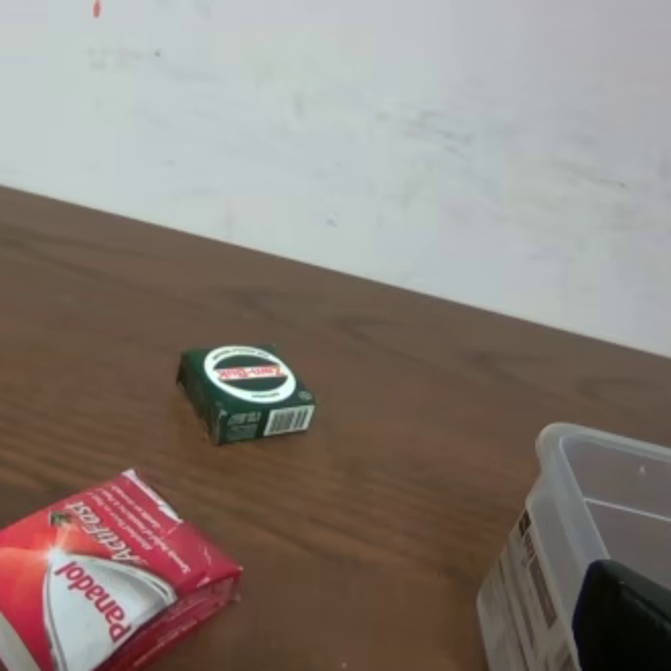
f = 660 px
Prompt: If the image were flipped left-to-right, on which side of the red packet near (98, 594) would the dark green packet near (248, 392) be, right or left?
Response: Left.

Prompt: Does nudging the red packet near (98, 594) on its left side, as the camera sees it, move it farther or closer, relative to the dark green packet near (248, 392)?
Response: Closer.

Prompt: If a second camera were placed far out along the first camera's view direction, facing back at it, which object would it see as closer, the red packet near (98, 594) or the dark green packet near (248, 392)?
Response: The dark green packet.

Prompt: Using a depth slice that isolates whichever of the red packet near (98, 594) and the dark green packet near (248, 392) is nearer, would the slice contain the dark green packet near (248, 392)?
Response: No.

